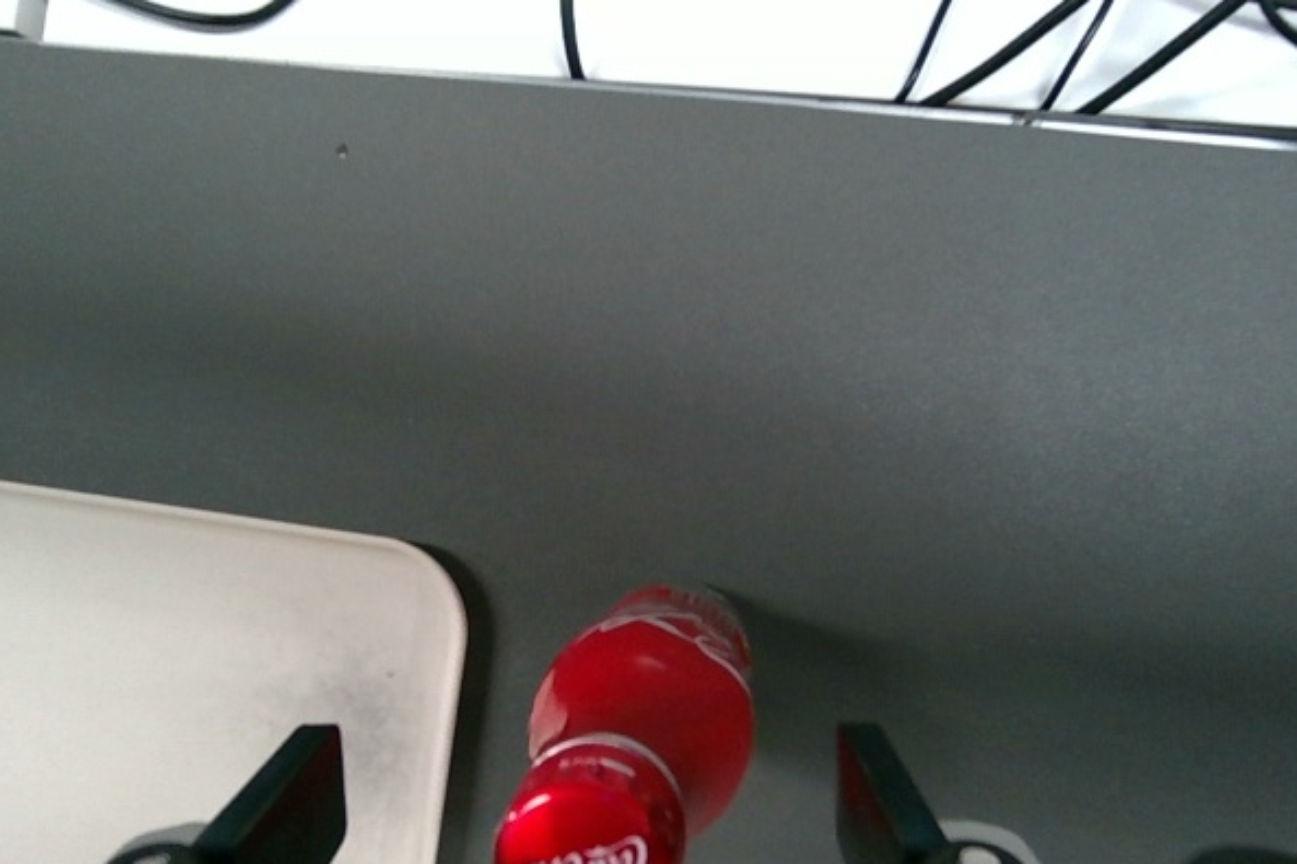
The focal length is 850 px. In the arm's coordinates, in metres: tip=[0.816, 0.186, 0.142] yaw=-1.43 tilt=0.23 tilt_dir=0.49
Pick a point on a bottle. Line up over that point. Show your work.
Bottle: at (580, 797)
Spot straight below the gripper: (580, 741)
Error right in the picture ≈ 0.005 m
Error up in the picture ≈ 0.000 m
Picture right, in the arm's axes = (cos(yaw), sin(yaw)) = (cos(-1.43), sin(-1.43)) = (0.140, -0.990)
Picture up, in the arm's axes = (-sin(yaw), cos(yaw)) = (0.990, 0.140)
Move = error right × picture right + error up × picture up = 0.005 × (0.140, -0.990) + 0.000 × (0.990, 0.140) = (0.001, -0.005) m
New position = tip + move = (0.816, 0.186) + (0.001, -0.005) = (0.817, 0.181) m
Length of the move = √(0.001² + (-0.005)²) = 0.005 m
Lined up already (within 0.02 m)? 0.005 < 0.02, so yes
